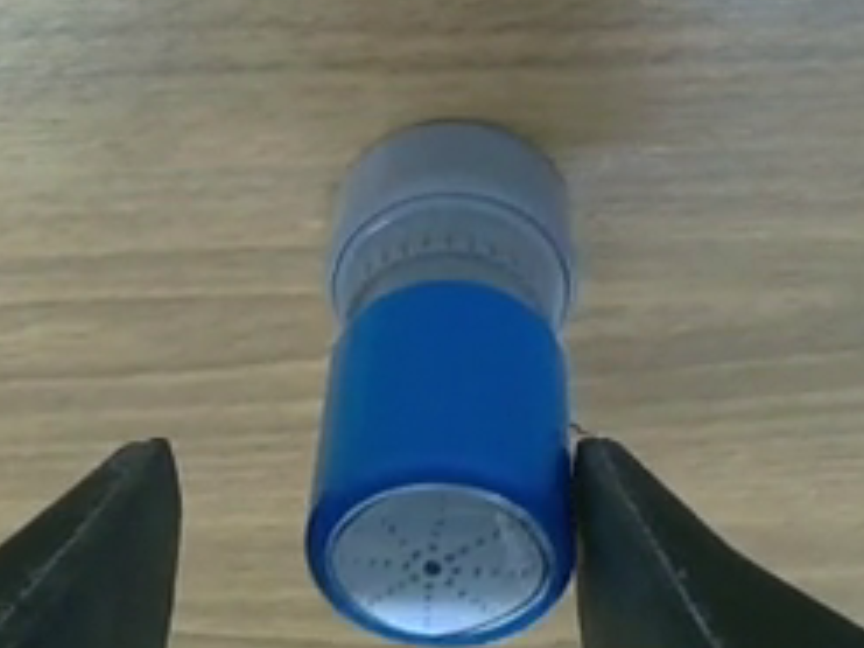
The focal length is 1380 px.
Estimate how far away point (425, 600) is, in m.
0.14
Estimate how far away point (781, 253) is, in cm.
19.1
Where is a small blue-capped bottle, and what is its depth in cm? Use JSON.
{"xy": [442, 464], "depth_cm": 13.2}
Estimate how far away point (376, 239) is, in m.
0.17
